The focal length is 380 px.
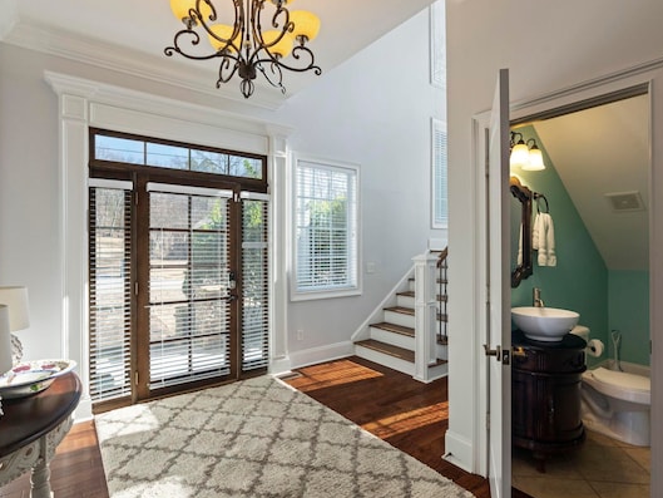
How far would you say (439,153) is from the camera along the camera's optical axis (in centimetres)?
568

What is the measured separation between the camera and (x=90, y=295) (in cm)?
317

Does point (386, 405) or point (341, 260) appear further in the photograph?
point (341, 260)

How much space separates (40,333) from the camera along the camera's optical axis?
9.77ft

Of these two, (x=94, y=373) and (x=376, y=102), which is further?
(x=376, y=102)

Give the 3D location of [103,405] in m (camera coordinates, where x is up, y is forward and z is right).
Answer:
(-1.30, 3.26, -1.89)

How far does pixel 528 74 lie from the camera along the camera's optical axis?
1.90m

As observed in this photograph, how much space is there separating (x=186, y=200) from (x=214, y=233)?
40cm

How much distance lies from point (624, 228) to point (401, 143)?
282 cm

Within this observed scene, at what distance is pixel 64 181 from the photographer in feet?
9.94

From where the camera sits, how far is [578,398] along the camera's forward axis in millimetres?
2273

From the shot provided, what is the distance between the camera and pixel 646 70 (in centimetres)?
145

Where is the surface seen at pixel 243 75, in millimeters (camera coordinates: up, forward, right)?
(917, 2027, -460)

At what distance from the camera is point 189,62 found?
341 cm

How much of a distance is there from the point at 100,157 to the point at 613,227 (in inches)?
177

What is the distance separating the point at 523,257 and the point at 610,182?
1025mm

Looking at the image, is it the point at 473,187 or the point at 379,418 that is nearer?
the point at 473,187

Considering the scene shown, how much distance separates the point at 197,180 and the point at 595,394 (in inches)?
148

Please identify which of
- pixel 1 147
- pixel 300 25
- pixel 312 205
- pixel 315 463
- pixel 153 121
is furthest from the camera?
pixel 312 205

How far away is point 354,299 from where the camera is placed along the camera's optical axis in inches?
186

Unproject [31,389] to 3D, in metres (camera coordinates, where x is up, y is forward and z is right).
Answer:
(-0.60, 1.69, -1.27)

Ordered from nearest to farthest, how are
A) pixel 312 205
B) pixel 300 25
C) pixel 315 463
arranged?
pixel 300 25, pixel 315 463, pixel 312 205

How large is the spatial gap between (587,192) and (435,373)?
224 cm
